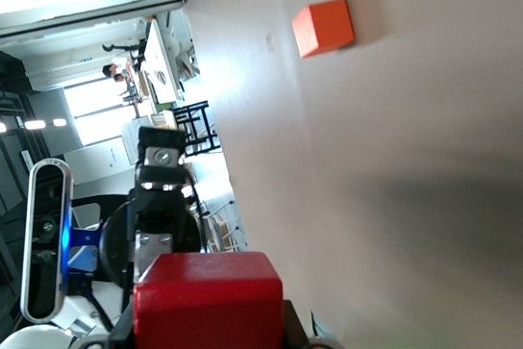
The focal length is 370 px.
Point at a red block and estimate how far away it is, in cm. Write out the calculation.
Location: (210, 310)
Edge pixels: (135, 332), (283, 332)
Span in pixels = 283 - 135 = 148 px
Real span ~ 5.2 cm
Distance from the camera = focal length * real span / span in pixels = 370 * 5.2 / 148 = 13.0 cm
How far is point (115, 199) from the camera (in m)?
0.30
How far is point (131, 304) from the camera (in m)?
0.15
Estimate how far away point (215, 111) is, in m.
1.22
